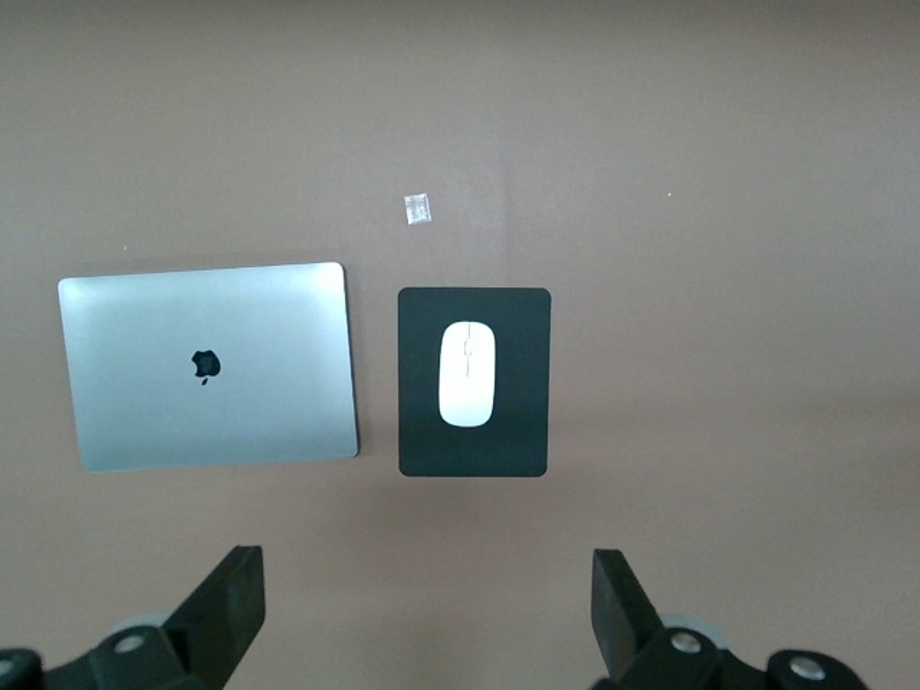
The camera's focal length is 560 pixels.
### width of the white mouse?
That'd be about 2.3 in.

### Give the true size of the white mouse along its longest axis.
I'd say 4.4 in.

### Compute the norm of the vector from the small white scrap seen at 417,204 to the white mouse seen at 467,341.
roughly 6.1 in

